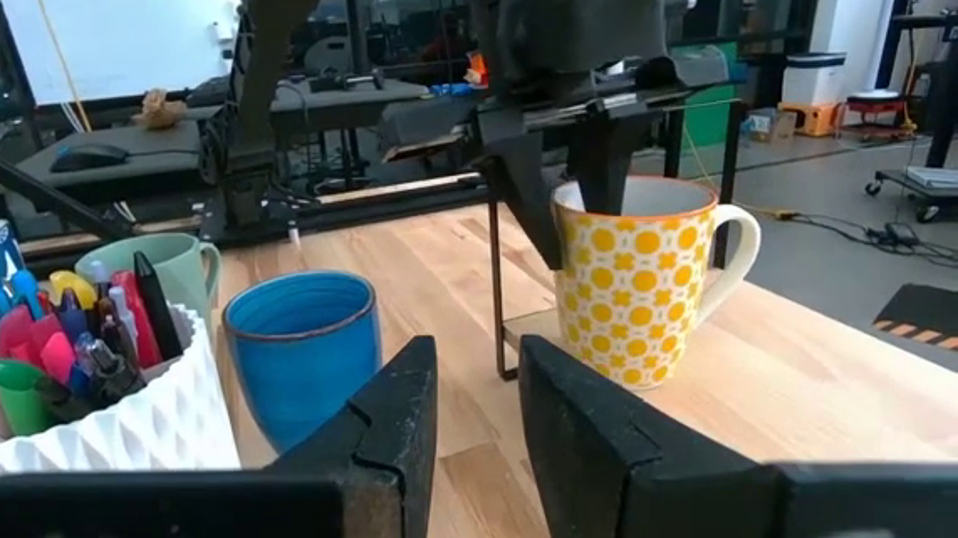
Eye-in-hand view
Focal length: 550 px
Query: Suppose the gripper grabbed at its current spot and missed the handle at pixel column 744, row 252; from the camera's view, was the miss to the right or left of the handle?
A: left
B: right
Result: A
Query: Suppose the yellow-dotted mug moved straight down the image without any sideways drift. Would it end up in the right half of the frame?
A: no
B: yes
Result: B
